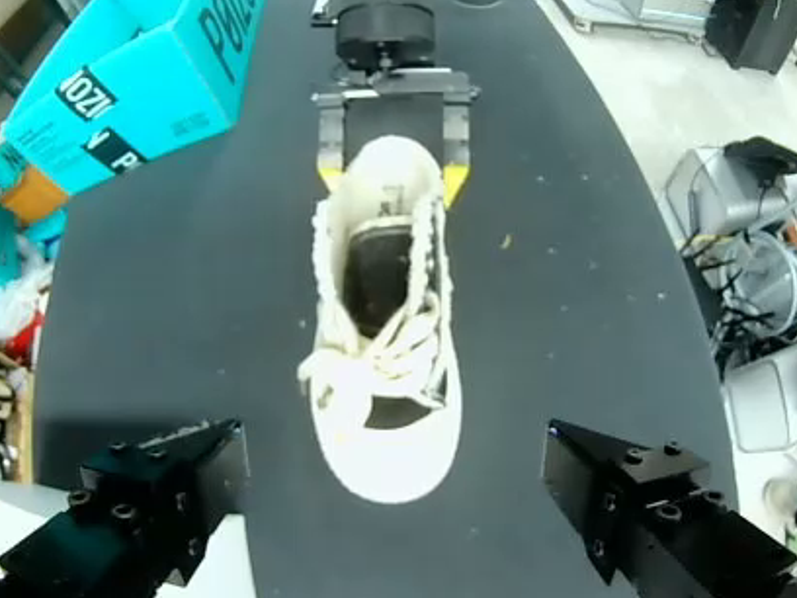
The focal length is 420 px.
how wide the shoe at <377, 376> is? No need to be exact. about 75 mm
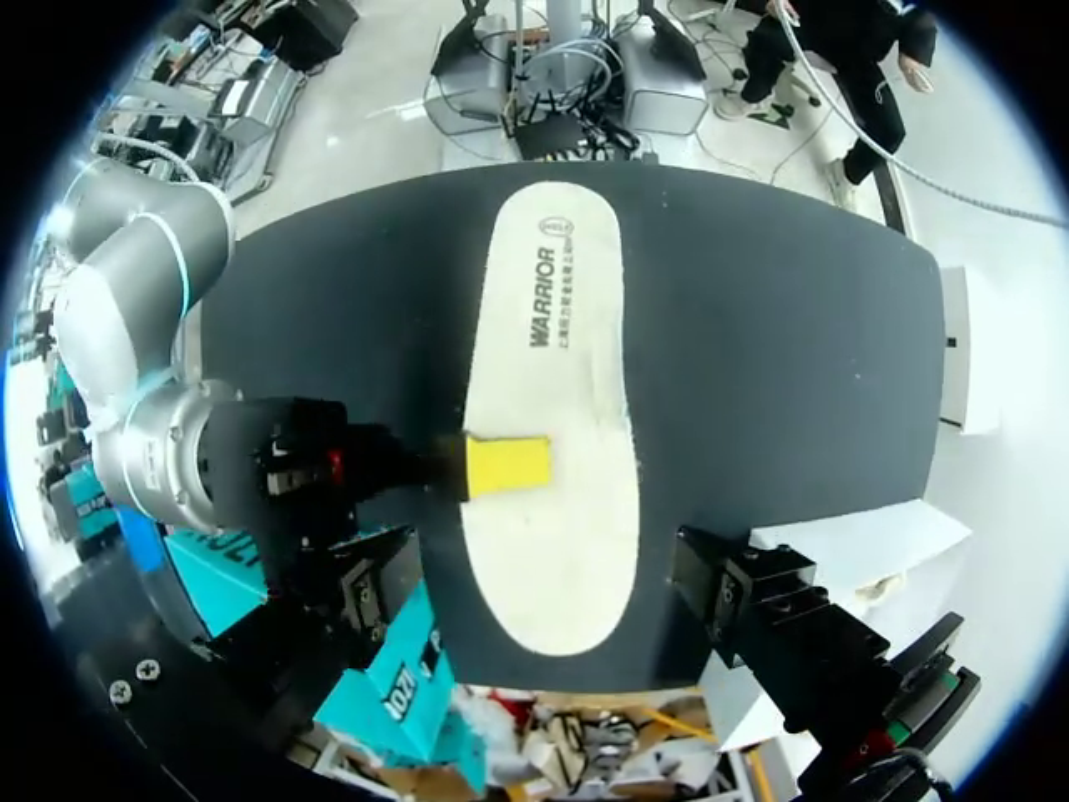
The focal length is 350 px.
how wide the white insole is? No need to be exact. about 74 mm
